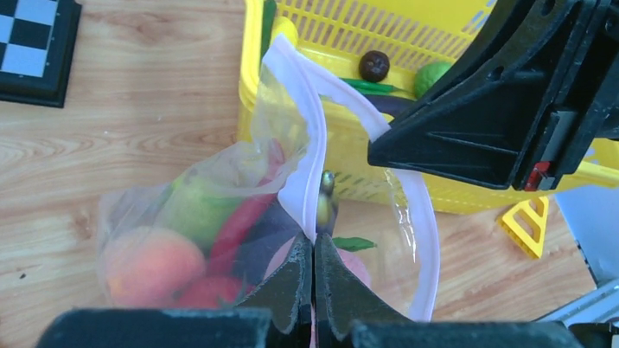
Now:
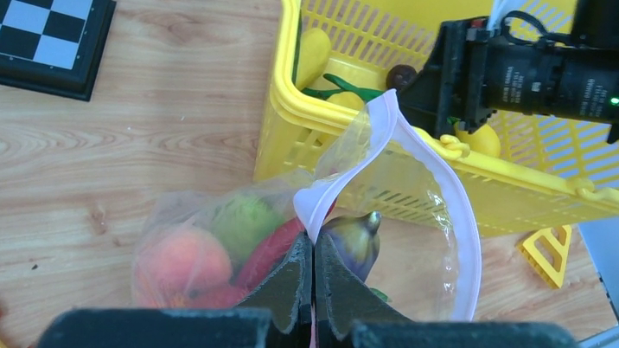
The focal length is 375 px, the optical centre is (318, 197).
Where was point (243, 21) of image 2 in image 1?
[213, 16]
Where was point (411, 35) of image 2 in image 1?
[381, 20]
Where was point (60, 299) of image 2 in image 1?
[51, 306]
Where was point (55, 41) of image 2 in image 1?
[22, 49]
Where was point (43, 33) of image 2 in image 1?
[9, 42]
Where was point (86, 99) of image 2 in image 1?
[60, 105]
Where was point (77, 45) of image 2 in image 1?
[45, 52]
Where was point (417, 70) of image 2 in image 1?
[389, 55]
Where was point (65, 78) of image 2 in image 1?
[36, 86]
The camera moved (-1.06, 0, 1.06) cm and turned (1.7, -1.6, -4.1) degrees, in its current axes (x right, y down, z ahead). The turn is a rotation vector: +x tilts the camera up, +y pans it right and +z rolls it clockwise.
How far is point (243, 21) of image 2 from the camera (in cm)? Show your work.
Same point in image 1: (213, 16)
Lens distortion: small
Without the rotation = (213, 16) rotated by (-1.7, 1.6, 4.1) degrees = (238, 24)
Parallax in x = 238 − 243 = -5 px, too small to triangulate
Depth by eye ≈ 56.3 cm
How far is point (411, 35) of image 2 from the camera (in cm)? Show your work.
Same point in image 1: (381, 20)
Lens distortion: small
Without the rotation = (381, 20) rotated by (-1.7, 1.6, 4.1) degrees = (403, 38)
Parallax in x = 403 − 411 = -8 px, too small to triangulate
Depth by eye ≈ 55.3 cm
